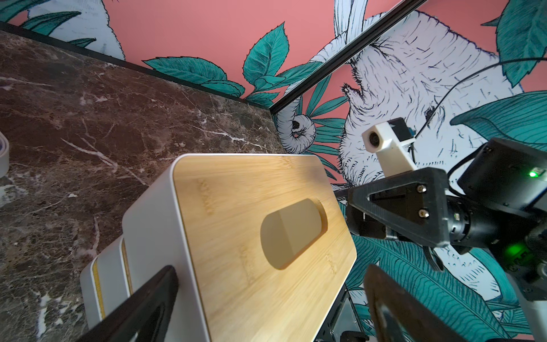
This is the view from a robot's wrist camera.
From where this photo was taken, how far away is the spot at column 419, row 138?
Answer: 59.6 cm.
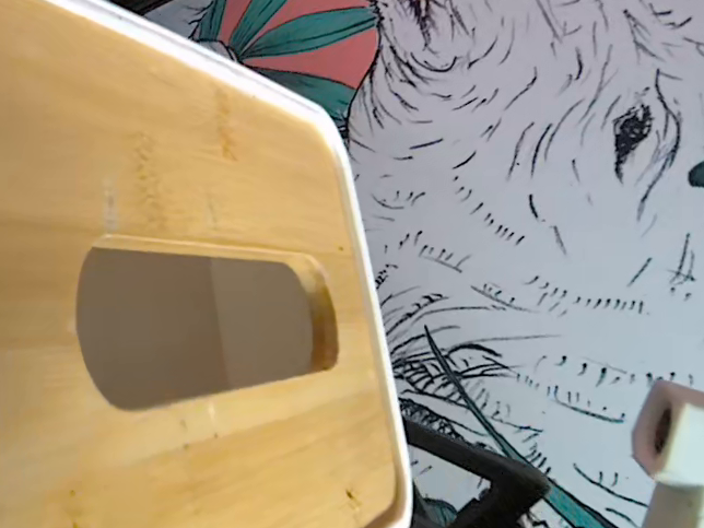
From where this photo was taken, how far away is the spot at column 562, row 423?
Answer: 76.4 cm.
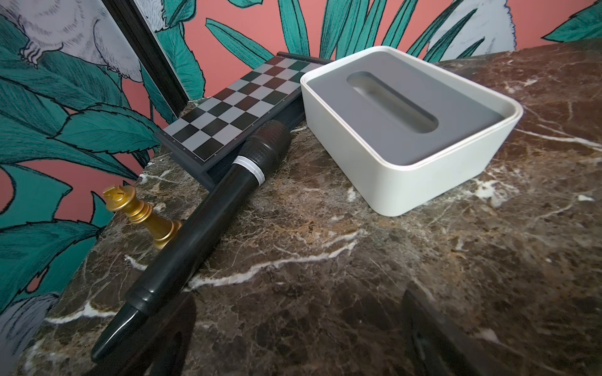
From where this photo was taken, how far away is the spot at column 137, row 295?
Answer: 15.3 cm.
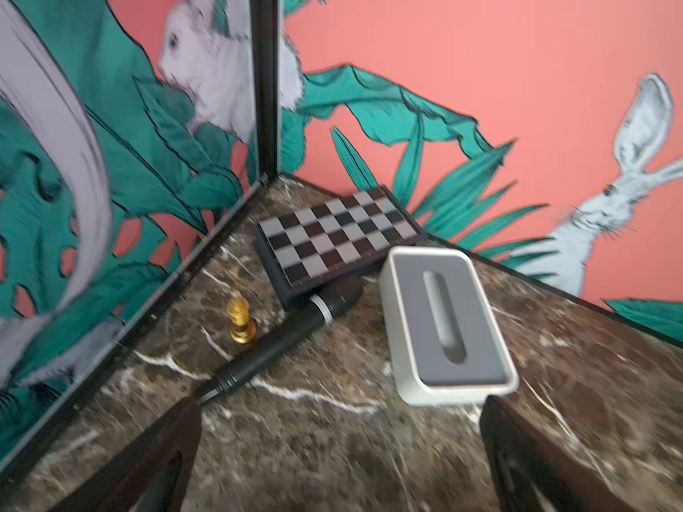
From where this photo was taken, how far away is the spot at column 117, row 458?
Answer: 6.9 cm.
